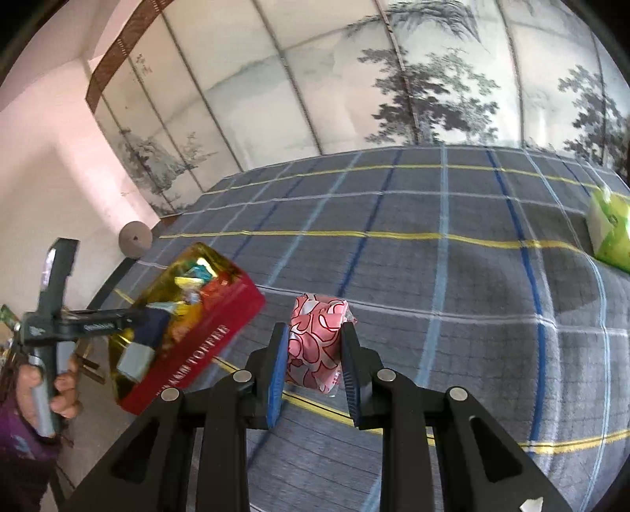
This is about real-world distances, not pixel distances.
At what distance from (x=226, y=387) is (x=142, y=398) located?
23.2 centimetres

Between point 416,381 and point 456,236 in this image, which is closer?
point 416,381

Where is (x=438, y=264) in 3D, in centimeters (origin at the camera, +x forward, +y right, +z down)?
(24.2, 13.8, -0.3)

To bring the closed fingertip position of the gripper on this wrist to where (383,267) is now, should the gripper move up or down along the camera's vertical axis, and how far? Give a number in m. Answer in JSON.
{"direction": "up", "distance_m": 0.036}

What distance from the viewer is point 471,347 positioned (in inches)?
6.52

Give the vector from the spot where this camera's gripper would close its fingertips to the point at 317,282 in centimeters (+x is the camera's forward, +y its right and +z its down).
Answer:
(16.0, 0.4, -1.8)

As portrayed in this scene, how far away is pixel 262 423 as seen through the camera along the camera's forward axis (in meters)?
0.07

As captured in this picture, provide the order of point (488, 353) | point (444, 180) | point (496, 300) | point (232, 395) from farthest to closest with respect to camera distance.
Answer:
point (444, 180)
point (496, 300)
point (488, 353)
point (232, 395)

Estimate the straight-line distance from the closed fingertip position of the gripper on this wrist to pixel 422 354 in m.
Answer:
0.11

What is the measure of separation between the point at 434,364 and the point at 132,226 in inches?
128.49

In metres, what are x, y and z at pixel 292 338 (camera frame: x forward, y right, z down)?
(0.126, -0.011, 0.039)

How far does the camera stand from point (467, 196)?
0.30m

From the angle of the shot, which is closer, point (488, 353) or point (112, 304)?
point (488, 353)

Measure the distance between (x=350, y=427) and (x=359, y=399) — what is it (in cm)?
12.4

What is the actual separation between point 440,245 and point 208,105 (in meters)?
1.39

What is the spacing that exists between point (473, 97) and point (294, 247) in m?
0.94

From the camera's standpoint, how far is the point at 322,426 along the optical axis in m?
0.17

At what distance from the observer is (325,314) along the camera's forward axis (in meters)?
0.13

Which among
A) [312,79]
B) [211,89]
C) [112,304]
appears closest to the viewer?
[112,304]

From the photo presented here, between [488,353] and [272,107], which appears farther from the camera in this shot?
[272,107]

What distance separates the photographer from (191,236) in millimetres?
546

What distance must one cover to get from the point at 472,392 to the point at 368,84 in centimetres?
103.7

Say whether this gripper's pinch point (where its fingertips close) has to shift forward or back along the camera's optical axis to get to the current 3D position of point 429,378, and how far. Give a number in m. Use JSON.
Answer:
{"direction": "forward", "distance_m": 0.035}

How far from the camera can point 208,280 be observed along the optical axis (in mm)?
349

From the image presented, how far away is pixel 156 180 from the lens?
1678mm

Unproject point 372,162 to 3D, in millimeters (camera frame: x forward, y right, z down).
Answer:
(489, 131, -233)

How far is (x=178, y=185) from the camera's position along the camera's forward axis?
5.383ft
